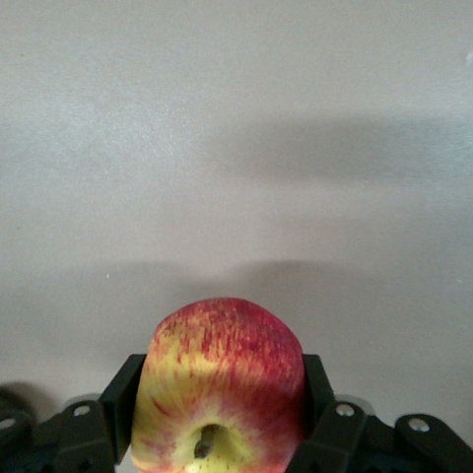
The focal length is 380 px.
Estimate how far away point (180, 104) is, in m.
0.20
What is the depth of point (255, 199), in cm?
21.6
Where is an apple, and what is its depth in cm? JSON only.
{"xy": [221, 389], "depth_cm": 12.2}
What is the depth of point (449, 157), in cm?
20.9
